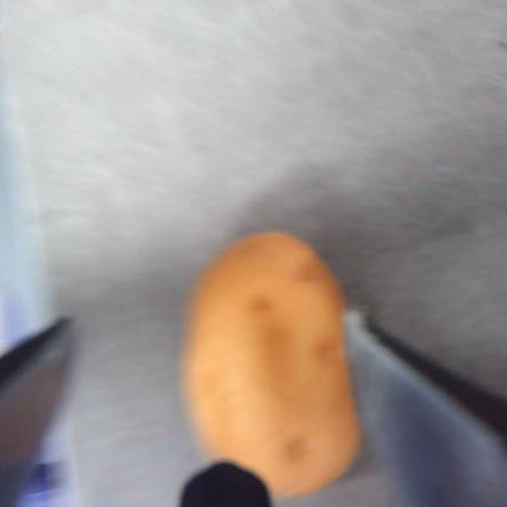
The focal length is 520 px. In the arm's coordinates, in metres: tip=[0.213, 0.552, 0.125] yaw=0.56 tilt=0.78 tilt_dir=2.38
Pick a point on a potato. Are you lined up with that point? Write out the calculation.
Potato: pixel (270, 361)
Spot straight below the gripper: (243, 349)
Error right in the image ≈ 0.008 m
Error up in the image ≈ -0.004 m
Image right, in the arm's axes = (cos(yaw), sin(yaw)) = (cos(0.56), sin(0.56)) = (0.847, 0.531)
Image up, in the arm's axes = (-sin(yaw), cos(yaw)) = (-0.531, 0.847)
Move = error right × image right + error up × image up = 0.008 × (0.847, 0.531) + (-0.004) × (-0.531, 0.847) = (0.009, 0.001) m
Target = tip + move = (0.213, 0.552) + (0.009, 0.001) = (0.222, 0.553) m
Distance to move = √(0.009² + 0.001²) = 0.009 m
Lined up (within 0.02 m)? 0.009 < 0.02, so yes
